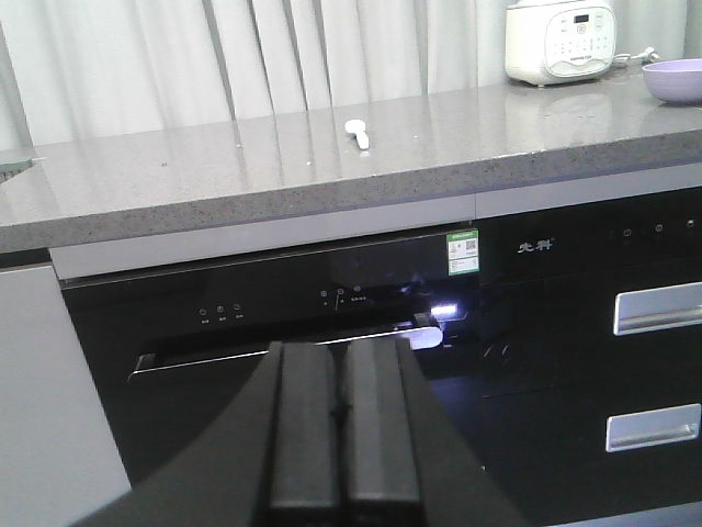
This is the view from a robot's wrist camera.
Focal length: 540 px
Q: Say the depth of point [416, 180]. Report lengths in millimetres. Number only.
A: 734
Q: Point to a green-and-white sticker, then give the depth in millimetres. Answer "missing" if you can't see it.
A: [464, 250], 780 mm
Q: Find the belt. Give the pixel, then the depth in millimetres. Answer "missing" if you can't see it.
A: missing
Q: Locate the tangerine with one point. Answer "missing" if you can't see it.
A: missing
